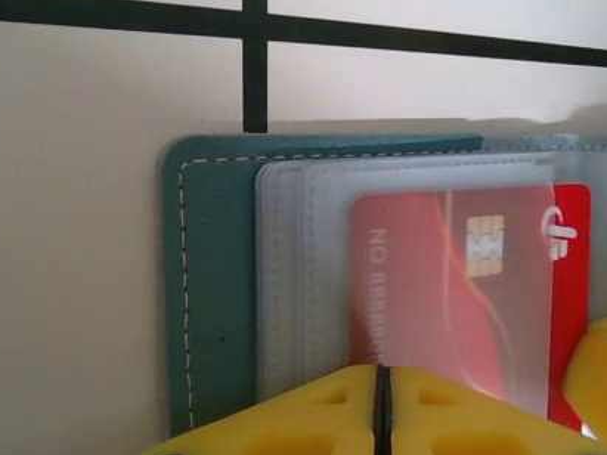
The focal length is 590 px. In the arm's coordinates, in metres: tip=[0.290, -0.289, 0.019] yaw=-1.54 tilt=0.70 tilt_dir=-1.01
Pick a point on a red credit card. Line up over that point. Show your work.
Red credit card: pixel (468, 294)
Going straight down, the gripper lands at: (346, 368)
Gap right in the picture ~ 0.020 m
Gap up in the picture ~ 0.012 m
Picture right, in the arm's axes = (cos(yaw), sin(yaw)) = (cos(-1.54), sin(-1.54)) = (0.031, -1.000)
Picture up, in the arm's axes = (-sin(yaw), cos(yaw)) = (1.000, 0.031)
Move = gap right * picture right + gap up * picture up = 0.020 * (0.031, -1.000) + 0.012 * (1.000, 0.031) = (0.013, -0.020) m
Goal = tip + move = (0.290, -0.289) + (0.013, -0.020) = (0.303, -0.309) m
Distance to move = sqrt(0.013**2 + (-0.020)**2) = 0.024 m
Lined up before moving (within 0.02 m)? 0.024 >= 0.02, so no
